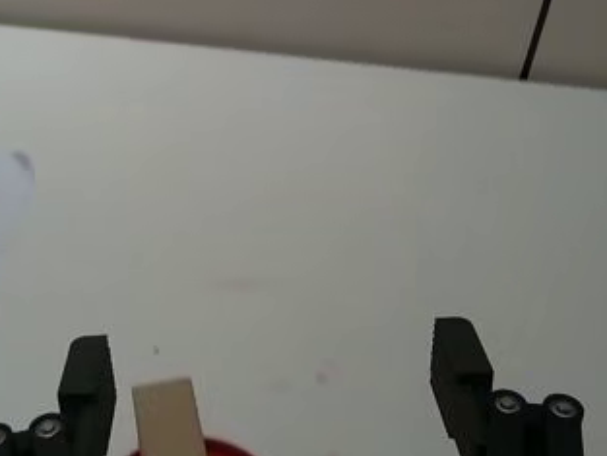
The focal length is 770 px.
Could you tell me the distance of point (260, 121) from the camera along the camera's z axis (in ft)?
1.268

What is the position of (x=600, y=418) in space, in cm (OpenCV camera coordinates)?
(11.2, 7.2, 30.3)

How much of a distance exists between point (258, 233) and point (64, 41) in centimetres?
17.0

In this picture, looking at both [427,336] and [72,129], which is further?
[72,129]

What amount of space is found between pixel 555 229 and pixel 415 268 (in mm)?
75

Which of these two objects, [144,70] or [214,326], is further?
[144,70]

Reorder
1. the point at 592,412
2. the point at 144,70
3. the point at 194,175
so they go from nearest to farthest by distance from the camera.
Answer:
1. the point at 592,412
2. the point at 194,175
3. the point at 144,70

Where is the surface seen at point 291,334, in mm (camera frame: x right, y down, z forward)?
(-5, 42, 310)

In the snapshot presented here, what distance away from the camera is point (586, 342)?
32.6 cm

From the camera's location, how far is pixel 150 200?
34.5cm

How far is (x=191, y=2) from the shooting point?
41.5cm

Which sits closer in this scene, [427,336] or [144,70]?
[427,336]

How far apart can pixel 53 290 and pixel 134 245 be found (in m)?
0.039

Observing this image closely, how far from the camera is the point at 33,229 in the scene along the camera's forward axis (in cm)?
32.6

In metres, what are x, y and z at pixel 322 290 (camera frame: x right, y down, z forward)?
(0.008, 0.026, 0.327)

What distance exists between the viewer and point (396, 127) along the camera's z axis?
395mm

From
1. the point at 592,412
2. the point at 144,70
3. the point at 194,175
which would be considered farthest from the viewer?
the point at 144,70

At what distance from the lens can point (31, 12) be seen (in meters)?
0.422

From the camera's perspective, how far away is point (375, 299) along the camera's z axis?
32.7 centimetres

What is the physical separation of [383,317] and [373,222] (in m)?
0.051

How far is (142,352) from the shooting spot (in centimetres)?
29.5

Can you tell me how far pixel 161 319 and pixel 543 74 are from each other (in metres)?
0.275
